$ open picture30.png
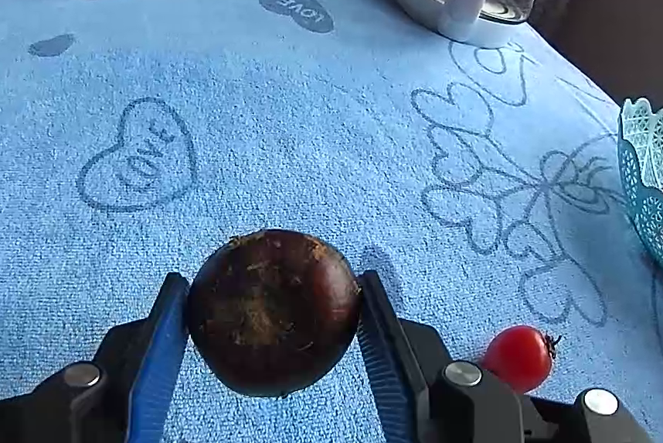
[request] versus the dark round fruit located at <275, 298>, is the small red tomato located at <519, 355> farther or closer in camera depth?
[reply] farther
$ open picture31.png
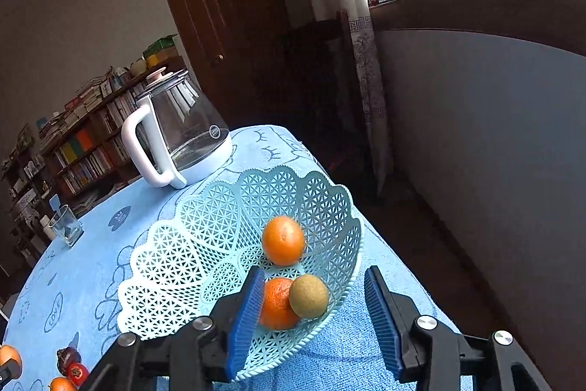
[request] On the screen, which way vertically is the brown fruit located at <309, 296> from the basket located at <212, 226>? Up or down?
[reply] down
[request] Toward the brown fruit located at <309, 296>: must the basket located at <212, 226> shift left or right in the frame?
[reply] right
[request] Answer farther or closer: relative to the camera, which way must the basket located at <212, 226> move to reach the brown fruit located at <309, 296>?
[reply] closer
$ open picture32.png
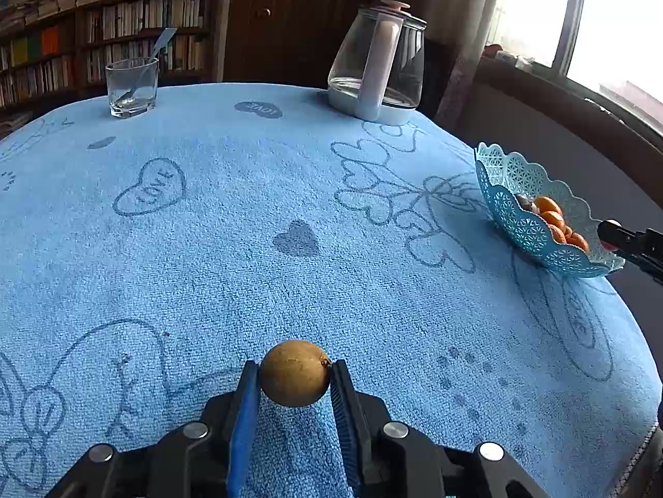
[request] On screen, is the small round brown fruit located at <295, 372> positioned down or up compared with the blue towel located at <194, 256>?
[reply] down
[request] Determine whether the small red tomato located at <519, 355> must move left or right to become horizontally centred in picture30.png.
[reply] left
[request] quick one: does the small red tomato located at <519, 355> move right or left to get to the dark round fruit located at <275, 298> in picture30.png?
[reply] left
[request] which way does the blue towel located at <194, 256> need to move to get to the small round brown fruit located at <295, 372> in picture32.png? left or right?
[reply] right
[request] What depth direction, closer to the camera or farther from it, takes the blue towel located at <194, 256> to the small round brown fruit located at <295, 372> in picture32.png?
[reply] closer
